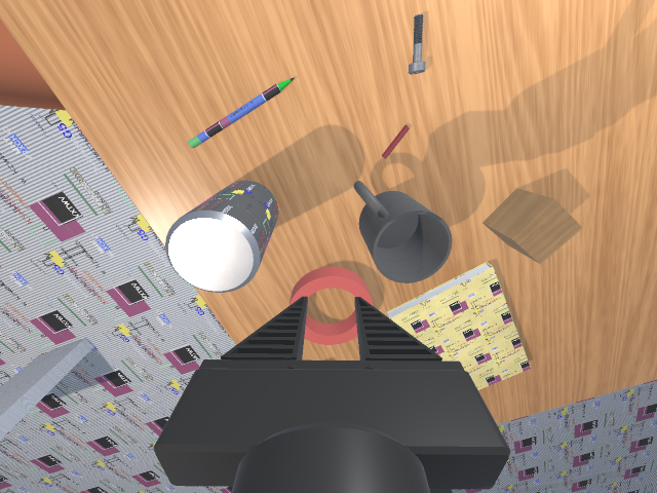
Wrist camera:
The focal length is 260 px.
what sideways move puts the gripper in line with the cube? Right: 20.5 cm.
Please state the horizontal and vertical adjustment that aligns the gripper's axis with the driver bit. Right: 6.7 cm; up: 8.7 cm.
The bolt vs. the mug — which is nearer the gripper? The mug.
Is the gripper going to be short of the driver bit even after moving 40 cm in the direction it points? No.
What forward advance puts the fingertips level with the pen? 13.8 cm.
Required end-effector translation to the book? Right: 19.4 cm; down: 15.4 cm; forward: 14.2 cm.
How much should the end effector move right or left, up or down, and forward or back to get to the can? Left: 7.4 cm; up: 3.5 cm; forward: 2.2 cm.
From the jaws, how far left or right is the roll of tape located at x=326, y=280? Left: 0.5 cm.
